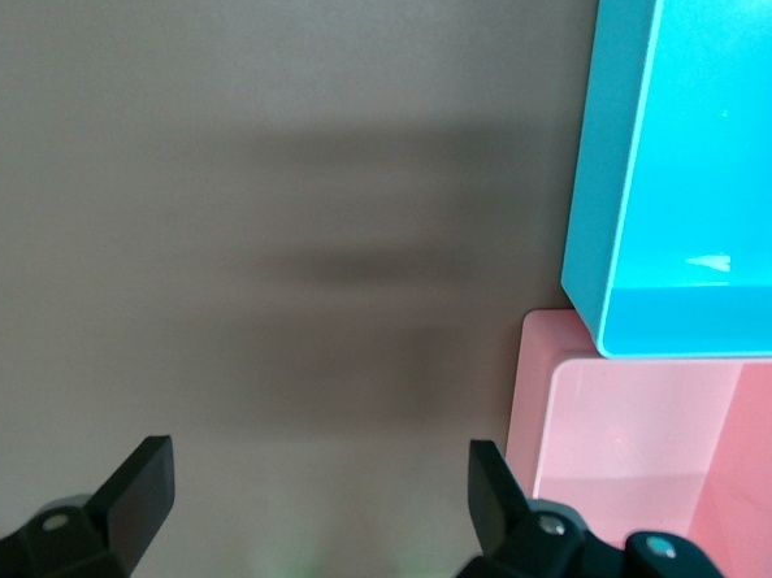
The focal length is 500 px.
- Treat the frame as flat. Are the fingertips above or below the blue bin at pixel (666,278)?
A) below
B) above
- A
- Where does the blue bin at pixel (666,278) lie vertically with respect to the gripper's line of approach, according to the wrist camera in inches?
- up 0.7 inches
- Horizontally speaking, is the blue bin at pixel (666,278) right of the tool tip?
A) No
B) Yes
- B
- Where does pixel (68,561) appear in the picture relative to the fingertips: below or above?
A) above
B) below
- B
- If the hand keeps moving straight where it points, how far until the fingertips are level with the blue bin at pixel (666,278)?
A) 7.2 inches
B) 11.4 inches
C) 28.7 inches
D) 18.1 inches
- B
